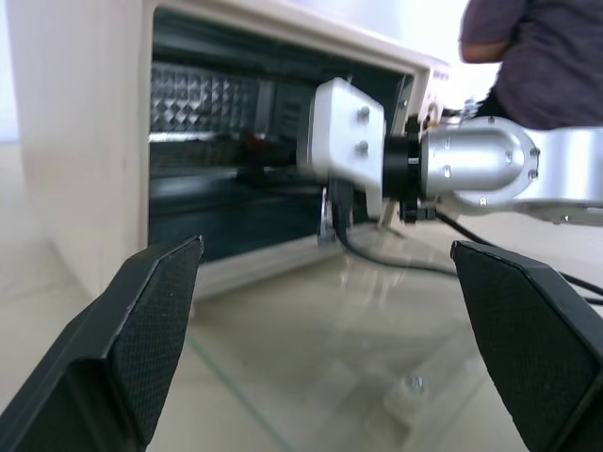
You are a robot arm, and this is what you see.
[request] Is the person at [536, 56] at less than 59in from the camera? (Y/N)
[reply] Y
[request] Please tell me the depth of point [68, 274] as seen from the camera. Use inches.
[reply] Roughly 11.0in from the viewpoint.
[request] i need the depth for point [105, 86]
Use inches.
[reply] Point [105, 86] sits about 6.6in away.
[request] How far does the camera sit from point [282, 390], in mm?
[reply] 213mm.
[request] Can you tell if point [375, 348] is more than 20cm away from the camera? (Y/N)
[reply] Y
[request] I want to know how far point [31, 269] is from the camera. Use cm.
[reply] Estimated at 27.8cm.
